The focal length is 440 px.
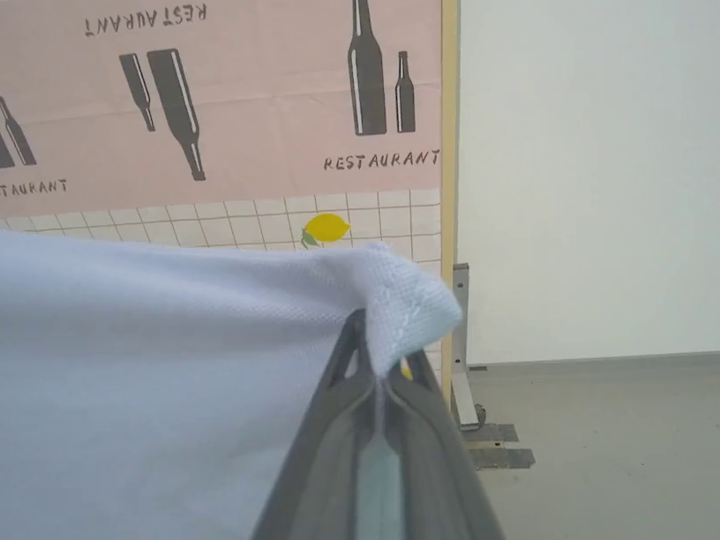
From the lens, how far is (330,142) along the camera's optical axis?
58.4 centimetres

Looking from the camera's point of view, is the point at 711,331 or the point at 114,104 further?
the point at 711,331

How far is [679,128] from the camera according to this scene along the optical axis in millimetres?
692

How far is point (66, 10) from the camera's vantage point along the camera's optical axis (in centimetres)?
52.0

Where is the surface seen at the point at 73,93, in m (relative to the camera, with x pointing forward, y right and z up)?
(0.574, -0.379, 0.233)

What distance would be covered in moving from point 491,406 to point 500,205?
43.3 cm

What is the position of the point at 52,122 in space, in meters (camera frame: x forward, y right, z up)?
(0.596, -0.423, 0.204)

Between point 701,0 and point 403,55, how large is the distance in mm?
458

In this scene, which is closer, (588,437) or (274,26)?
(274,26)

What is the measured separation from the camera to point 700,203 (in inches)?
29.74

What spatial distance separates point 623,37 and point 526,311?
51.0 centimetres

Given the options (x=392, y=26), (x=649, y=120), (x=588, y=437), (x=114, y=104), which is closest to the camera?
(x=392, y=26)

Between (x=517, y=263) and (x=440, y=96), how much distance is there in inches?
16.52

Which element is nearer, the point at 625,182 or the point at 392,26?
the point at 392,26

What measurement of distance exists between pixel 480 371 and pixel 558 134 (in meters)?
0.548

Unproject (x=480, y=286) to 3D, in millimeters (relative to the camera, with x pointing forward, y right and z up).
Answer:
(880, 246, -34)

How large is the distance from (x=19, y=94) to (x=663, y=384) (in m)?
1.254

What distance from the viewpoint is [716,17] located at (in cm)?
60.7

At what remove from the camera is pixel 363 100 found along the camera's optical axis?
1.812ft

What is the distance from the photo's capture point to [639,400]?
2.887ft

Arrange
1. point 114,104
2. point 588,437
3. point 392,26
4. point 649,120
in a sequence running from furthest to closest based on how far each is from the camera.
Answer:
1. point 588,437
2. point 649,120
3. point 114,104
4. point 392,26

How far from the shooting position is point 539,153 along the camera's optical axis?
2.398 feet

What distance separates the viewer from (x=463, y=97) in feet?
2.272
